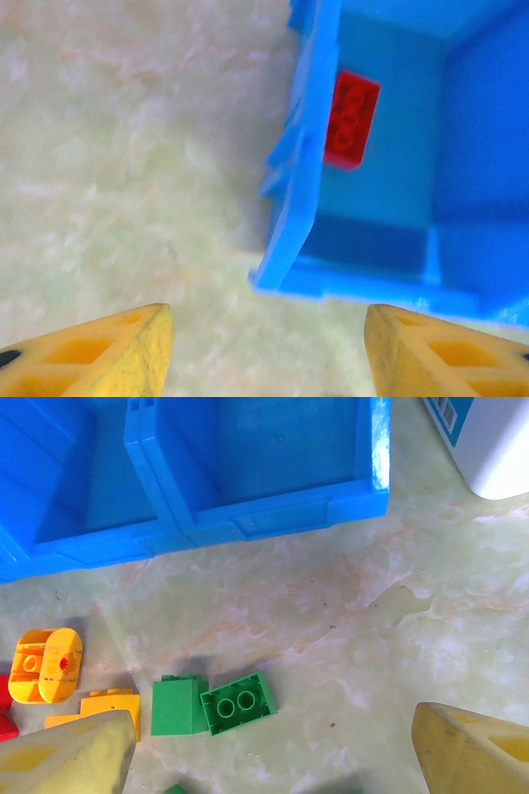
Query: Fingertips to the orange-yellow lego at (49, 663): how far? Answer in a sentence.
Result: The gap from the gripper tips to the orange-yellow lego at (49, 663) is around 0.246m.
